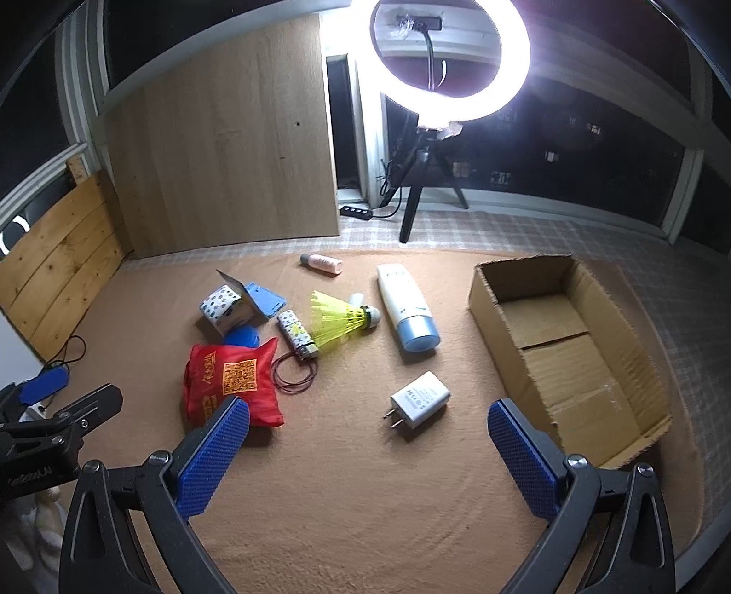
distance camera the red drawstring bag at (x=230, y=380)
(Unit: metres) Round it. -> 0.25 metres
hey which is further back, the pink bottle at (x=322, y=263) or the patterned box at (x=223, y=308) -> the pink bottle
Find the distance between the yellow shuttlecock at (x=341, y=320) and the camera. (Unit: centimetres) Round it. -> 30 centimetres
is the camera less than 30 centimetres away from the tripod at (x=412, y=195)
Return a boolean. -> false
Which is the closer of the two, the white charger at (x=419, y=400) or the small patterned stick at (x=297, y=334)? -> the white charger
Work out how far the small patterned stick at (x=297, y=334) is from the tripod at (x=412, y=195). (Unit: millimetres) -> 289 millimetres
